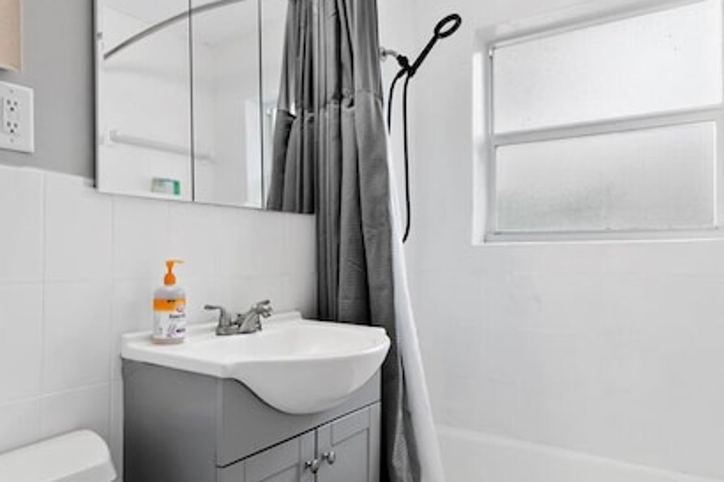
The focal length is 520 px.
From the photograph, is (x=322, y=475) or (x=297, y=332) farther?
(x=297, y=332)

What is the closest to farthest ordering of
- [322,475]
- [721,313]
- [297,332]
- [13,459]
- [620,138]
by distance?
1. [13,459]
2. [322,475]
3. [297,332]
4. [721,313]
5. [620,138]

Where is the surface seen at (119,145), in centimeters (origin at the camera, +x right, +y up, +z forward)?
(-58, 22, 120)

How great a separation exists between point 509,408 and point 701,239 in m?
0.94

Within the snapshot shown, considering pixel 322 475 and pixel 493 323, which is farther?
pixel 493 323

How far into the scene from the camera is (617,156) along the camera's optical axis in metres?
2.19

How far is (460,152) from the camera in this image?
92.9 inches

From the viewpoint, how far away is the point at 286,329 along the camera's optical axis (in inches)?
57.3

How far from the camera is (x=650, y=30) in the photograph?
2.15 meters

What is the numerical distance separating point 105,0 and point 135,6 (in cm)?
9

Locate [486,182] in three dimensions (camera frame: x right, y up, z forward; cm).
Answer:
(55, 26, 242)

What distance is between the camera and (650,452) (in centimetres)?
193

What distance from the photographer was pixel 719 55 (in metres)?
2.01

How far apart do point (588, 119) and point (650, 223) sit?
486 mm

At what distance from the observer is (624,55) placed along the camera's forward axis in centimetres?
220

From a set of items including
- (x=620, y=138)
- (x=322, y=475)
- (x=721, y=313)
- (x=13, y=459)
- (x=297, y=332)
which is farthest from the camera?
(x=620, y=138)

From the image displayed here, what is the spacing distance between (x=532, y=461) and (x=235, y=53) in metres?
1.84

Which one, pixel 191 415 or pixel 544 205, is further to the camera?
pixel 544 205

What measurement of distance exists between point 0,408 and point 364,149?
1.16 meters

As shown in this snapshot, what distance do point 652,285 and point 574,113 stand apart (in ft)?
2.54

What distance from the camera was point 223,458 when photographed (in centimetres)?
99

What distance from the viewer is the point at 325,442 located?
1.25 m

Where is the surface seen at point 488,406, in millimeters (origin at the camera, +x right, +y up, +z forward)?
(529, -711, 2239)
